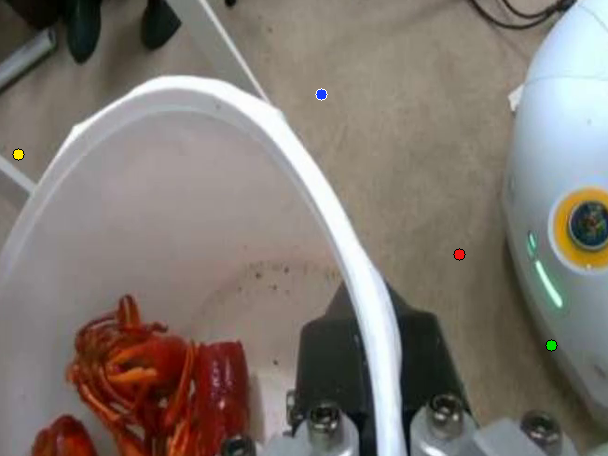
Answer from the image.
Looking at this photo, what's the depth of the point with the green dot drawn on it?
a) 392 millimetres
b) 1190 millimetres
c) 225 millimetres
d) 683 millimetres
d
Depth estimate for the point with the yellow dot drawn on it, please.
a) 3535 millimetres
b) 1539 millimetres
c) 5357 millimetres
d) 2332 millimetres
b
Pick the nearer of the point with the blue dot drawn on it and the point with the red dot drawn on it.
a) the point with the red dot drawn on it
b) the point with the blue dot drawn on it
a
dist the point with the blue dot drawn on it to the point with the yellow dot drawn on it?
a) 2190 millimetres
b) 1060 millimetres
b
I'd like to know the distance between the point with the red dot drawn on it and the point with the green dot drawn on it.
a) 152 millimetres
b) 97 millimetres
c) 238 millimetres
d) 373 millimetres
c
